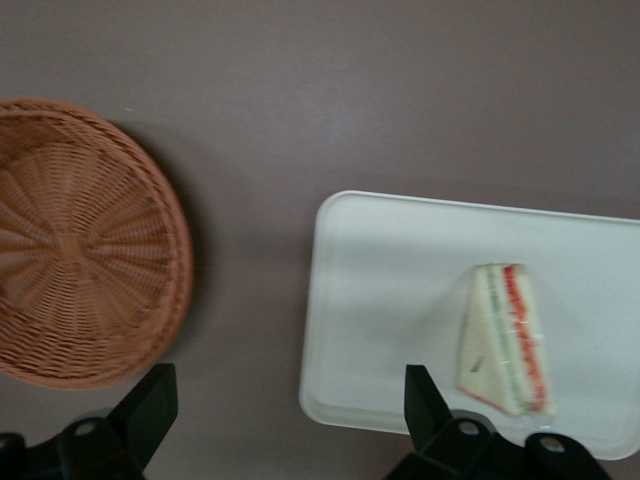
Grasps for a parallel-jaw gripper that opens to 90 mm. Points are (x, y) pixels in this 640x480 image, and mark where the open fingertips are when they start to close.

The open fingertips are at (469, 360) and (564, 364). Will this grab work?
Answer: Yes

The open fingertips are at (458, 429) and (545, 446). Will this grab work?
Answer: No

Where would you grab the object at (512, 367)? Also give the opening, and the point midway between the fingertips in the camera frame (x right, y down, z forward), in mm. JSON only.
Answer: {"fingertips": [[466, 398], [564, 402]], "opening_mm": 86, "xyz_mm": [175, 141, 351]}

